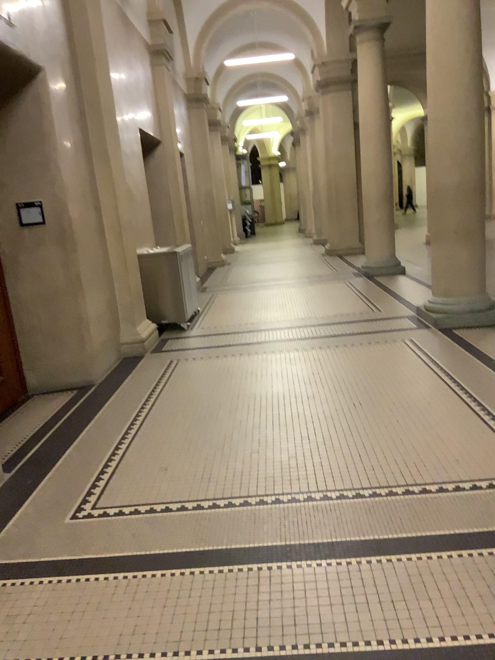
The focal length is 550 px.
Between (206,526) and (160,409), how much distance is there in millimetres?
1591

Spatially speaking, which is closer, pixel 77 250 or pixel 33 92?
pixel 33 92

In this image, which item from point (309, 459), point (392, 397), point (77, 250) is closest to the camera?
point (309, 459)

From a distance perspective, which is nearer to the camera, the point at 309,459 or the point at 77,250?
the point at 309,459

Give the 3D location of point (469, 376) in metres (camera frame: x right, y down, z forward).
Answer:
(1.62, 0.39, 3.97)

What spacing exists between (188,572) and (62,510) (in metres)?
0.89

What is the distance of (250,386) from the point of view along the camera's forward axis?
14.0 feet

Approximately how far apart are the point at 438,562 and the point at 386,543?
0.70 feet

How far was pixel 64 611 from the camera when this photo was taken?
2.06 m

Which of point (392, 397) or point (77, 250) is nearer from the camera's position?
point (392, 397)

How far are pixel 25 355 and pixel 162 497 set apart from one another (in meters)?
2.66

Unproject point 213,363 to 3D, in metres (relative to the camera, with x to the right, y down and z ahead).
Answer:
(-0.29, 0.37, 4.96)

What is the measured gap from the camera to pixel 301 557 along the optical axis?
7.28 ft

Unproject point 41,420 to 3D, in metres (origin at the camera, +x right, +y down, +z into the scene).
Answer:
(-1.53, 0.73, 4.08)

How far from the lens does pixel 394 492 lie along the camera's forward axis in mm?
2594

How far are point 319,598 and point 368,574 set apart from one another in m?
0.22

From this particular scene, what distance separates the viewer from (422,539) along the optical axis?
2242mm

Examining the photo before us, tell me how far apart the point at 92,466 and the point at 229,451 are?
2.65 feet

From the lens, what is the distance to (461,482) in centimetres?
262

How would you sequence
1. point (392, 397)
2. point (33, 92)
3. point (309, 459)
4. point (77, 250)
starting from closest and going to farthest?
point (309, 459) < point (392, 397) < point (33, 92) < point (77, 250)

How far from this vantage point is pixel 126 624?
6.47 ft

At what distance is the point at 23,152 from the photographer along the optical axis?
4559 mm

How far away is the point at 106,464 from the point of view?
127 inches
